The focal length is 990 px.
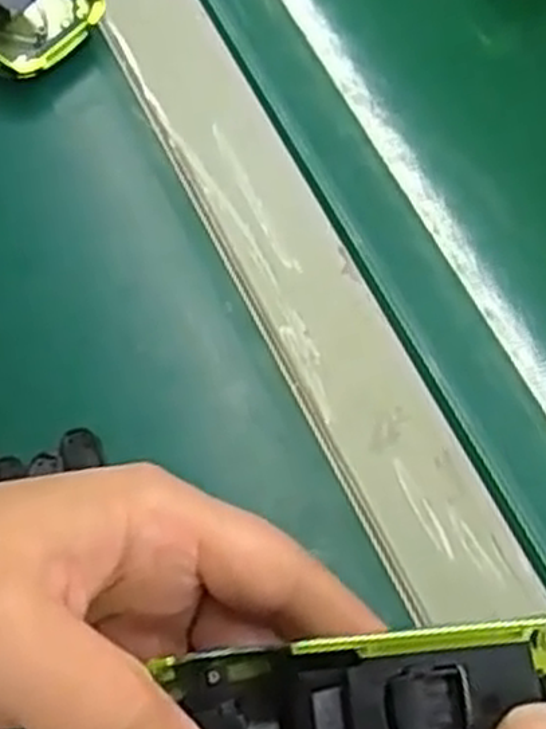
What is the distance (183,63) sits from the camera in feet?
1.26

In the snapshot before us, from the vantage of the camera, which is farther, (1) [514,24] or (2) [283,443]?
(1) [514,24]

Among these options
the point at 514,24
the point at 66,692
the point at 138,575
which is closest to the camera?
the point at 66,692

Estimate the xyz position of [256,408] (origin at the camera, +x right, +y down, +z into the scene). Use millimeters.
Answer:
(-5, 14, 332)

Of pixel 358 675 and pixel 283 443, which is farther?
pixel 283 443

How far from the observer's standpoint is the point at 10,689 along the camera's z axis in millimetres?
191

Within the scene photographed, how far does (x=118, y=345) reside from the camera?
13.15 inches

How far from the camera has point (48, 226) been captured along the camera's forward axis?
1.137ft

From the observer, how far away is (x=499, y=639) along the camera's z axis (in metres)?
0.21

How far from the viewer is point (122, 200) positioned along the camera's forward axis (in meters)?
0.36

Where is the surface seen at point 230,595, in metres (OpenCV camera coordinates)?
(-0.010, 0.052, 0.231)

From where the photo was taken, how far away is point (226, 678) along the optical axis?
223mm

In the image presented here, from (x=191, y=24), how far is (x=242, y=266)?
0.358ft

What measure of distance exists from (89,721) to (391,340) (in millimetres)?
188

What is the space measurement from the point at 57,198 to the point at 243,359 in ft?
0.30

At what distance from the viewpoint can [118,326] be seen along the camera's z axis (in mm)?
335

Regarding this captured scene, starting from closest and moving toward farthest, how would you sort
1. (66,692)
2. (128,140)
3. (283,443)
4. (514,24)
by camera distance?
(66,692) < (283,443) < (128,140) < (514,24)

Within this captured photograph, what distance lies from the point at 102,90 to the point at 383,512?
0.643 ft

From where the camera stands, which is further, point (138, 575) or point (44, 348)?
point (44, 348)

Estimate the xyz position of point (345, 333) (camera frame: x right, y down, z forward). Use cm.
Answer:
(2.5, -1.1, 34.7)

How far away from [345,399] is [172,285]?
0.235 ft

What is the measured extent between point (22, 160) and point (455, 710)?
0.25m

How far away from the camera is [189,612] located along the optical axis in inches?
9.27
